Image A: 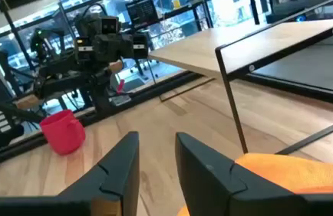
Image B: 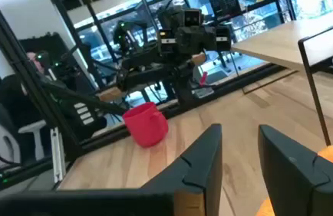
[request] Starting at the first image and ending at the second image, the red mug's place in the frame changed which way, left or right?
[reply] right
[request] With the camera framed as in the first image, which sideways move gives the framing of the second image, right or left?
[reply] left
